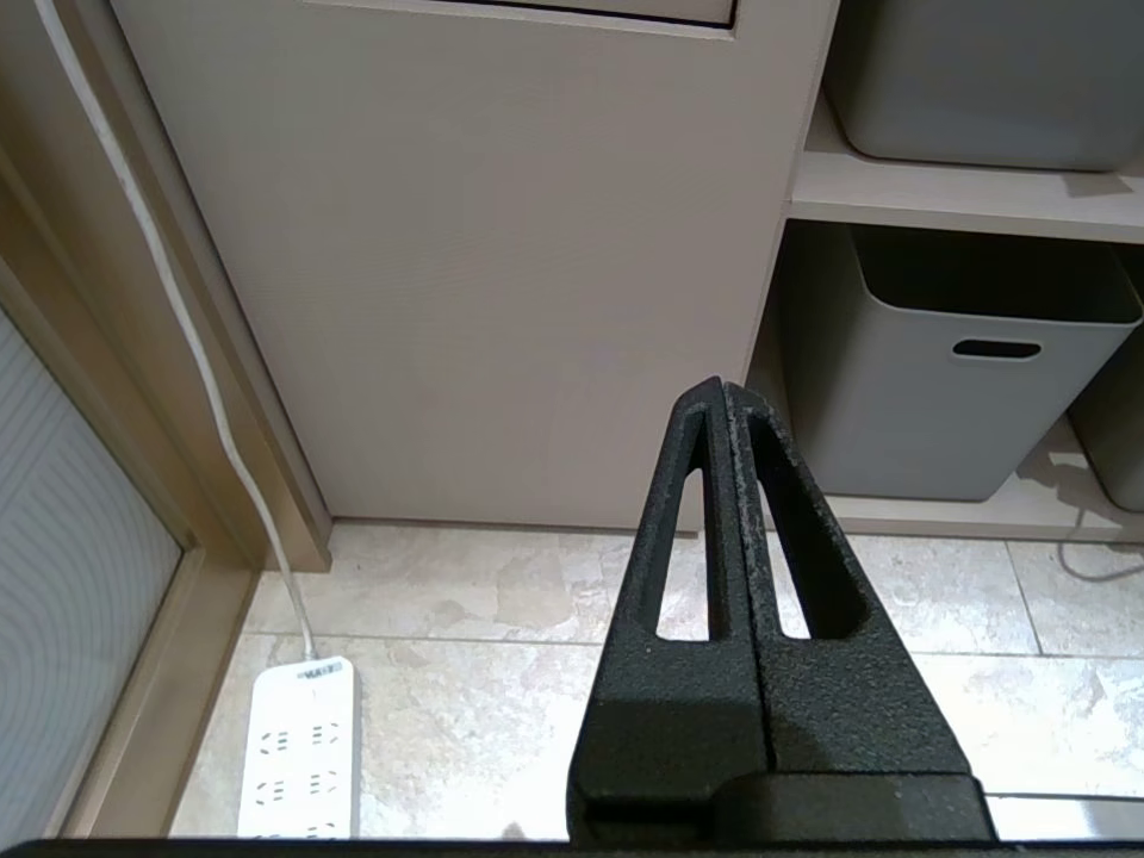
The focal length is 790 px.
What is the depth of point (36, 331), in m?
0.522
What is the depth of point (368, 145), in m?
0.511
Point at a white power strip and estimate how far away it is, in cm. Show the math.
Pixel: (303, 722)
Edges: (247, 745), (357, 749)
Size in the image = sqrt((357 - 247)**2 + (749 - 745)**2) = 110 px
Real size ~ 10.2 cm
Distance = focal length * real size / size in the image = 790 * 10.2 / 110 = 73.3 cm
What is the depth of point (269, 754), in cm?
71.3
